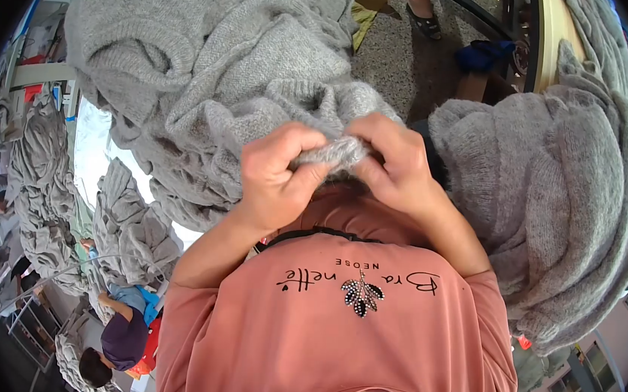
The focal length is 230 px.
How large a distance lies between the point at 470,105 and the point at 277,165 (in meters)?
0.42

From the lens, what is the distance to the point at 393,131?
0.17 metres

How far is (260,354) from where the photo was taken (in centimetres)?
14.8

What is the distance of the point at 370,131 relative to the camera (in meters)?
0.17

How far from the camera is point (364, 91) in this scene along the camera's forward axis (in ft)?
0.95

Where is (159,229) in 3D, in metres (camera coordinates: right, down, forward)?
(-0.874, 0.175, 1.076)

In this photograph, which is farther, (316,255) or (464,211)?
(464,211)

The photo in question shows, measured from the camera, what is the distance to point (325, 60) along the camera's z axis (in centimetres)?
32.8

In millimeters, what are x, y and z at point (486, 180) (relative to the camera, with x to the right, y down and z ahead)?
(255, -27, 271)

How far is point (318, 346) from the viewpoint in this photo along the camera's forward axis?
0.509 ft

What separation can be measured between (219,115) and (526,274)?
19.57 inches

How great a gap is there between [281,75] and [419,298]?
0.33 m

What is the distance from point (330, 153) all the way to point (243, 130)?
0.12 m

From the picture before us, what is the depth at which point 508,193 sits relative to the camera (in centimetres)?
24.0

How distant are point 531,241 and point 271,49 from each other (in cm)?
45.2

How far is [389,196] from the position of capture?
19.3 cm

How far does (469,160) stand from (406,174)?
0.686 feet

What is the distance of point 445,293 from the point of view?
183 mm

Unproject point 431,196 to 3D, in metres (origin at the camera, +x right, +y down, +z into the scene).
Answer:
(0.112, -0.001, 0.201)
